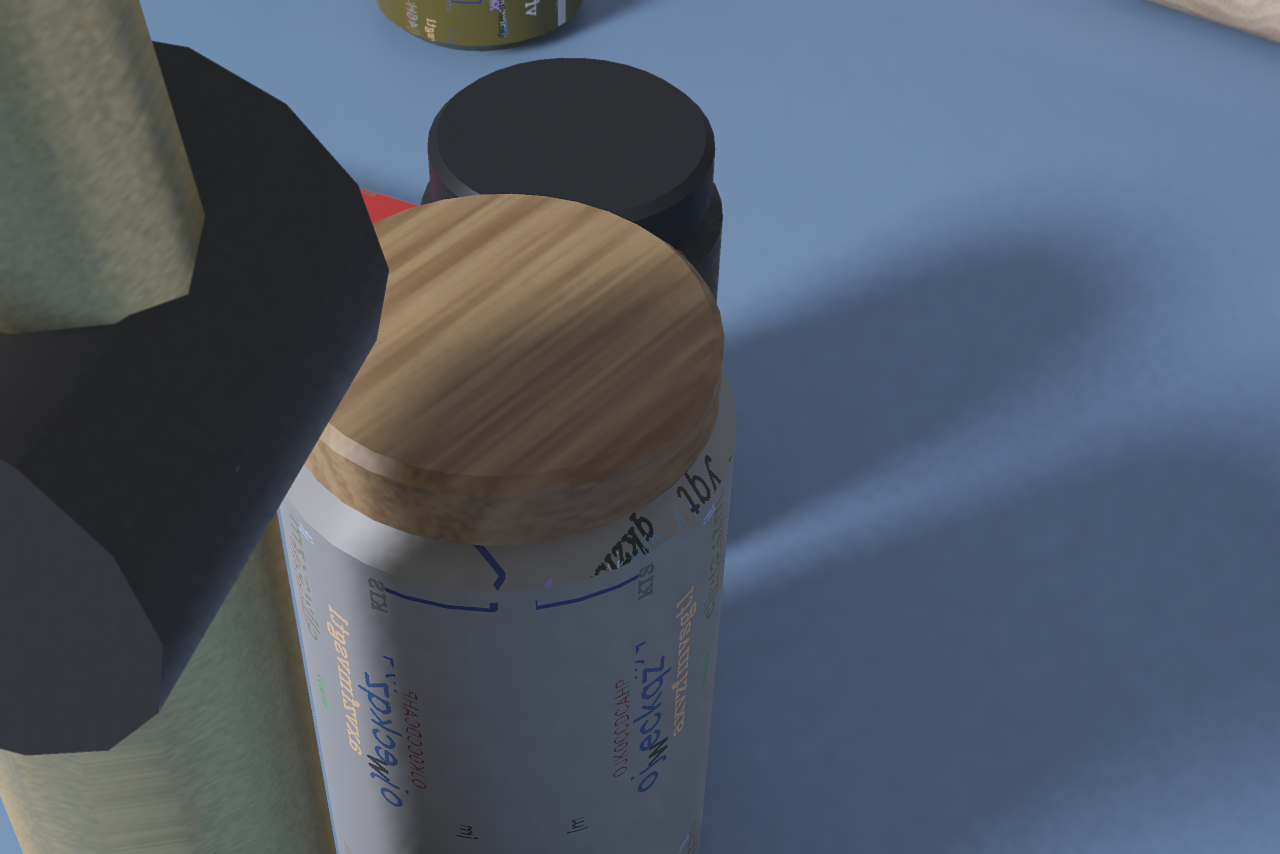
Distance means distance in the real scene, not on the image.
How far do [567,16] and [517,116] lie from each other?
242 mm

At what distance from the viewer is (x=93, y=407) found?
0.552 feet

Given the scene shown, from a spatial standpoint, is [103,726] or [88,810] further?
[88,810]

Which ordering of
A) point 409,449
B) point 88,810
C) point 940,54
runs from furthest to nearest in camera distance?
point 940,54 > point 409,449 > point 88,810

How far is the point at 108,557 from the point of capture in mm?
165

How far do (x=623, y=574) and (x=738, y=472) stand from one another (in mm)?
195

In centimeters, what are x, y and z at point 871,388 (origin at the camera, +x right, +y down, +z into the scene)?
(6.4, -1.1, 49.4)

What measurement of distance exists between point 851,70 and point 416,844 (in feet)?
1.179

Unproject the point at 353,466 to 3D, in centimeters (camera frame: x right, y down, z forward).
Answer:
(-4.3, 0.6, 26.6)

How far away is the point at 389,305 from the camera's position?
0.287m

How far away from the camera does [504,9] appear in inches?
23.29

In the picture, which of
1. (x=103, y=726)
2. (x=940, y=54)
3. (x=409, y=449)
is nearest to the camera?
(x=103, y=726)

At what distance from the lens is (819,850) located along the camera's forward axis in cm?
38.9

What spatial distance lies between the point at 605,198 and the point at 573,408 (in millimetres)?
100

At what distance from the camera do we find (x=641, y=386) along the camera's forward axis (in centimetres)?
27.5

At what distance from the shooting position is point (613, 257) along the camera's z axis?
0.976 feet

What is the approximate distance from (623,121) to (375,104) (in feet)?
0.734

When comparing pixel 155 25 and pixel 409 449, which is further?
pixel 155 25

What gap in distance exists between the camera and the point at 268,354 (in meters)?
0.189

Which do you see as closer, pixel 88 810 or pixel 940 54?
pixel 88 810

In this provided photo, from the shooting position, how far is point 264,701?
0.224 meters

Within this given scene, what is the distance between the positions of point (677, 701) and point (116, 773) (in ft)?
0.400

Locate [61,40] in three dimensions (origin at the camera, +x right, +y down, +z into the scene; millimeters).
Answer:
(-51, -34, 157)
